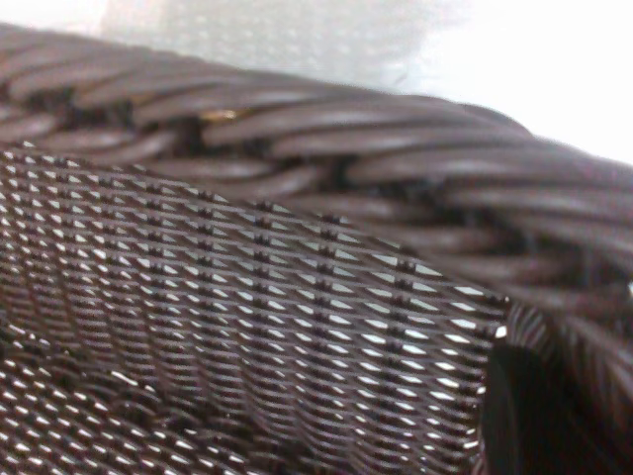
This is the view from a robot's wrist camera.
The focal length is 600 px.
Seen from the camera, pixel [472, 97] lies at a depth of 22.1 cm.
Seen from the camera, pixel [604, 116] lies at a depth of 20.6 cm.
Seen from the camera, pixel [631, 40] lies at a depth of 19.6 cm.
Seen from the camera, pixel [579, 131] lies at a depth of 21.1 cm.
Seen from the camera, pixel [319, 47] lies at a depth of 23.9 cm.
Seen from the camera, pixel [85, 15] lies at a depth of 28.2 cm.
